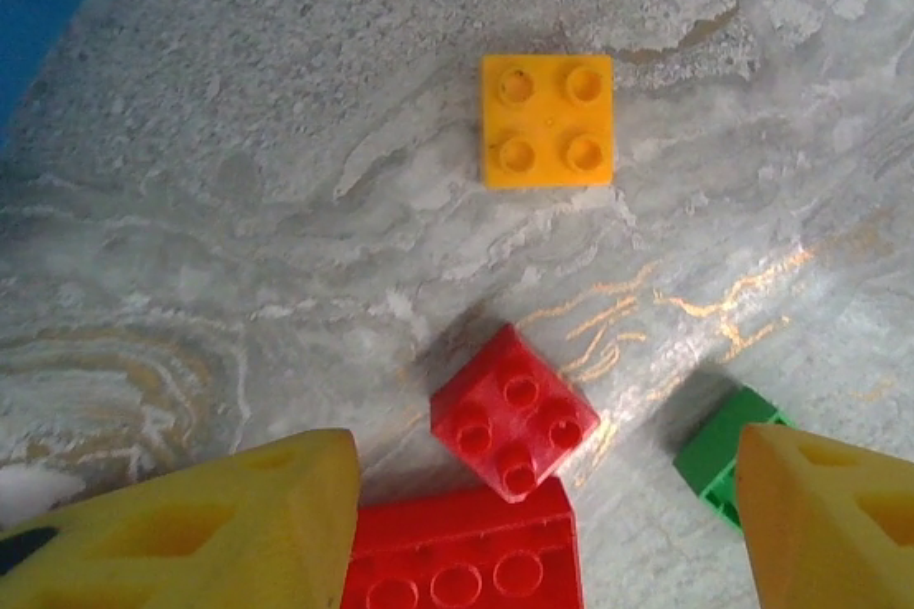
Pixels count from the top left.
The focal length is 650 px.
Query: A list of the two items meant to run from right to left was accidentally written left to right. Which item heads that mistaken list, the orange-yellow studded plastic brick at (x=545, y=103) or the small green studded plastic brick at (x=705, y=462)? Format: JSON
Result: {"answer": "the orange-yellow studded plastic brick"}
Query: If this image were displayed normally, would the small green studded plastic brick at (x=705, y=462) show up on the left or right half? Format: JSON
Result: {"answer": "right"}
